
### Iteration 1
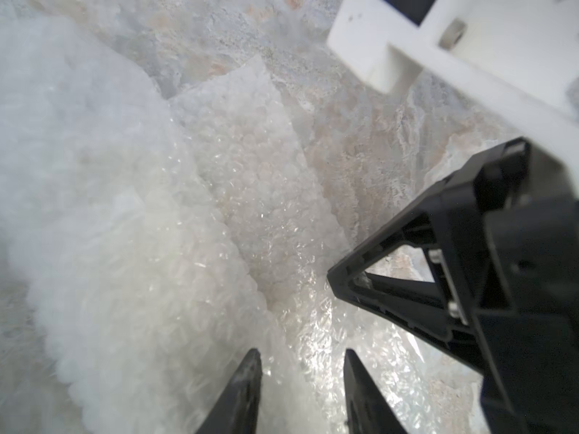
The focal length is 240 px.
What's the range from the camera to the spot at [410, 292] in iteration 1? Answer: Approx. 11.7 centimetres.
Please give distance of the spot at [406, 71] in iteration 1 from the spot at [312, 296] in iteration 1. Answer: Approx. 11.9 centimetres.

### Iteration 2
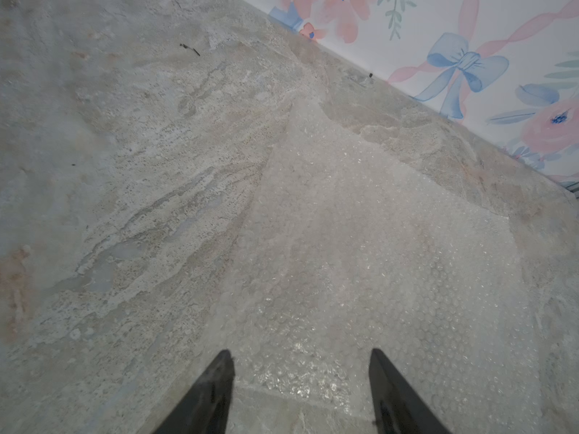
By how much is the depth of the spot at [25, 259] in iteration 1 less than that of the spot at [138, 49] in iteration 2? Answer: 13.1 centimetres.
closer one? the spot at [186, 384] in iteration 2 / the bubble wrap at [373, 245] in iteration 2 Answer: The spot at [186, 384] in iteration 2.
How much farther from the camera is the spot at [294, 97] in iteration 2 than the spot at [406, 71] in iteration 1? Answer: 25.2 centimetres.
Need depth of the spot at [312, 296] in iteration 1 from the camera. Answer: Approx. 15.0 centimetres.
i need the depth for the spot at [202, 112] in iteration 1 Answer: Approx. 16.1 centimetres.
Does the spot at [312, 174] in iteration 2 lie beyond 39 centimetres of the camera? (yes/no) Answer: No.
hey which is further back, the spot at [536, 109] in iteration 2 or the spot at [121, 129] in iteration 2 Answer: The spot at [536, 109] in iteration 2.
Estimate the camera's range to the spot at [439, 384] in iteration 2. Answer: Approx. 24.7 centimetres.
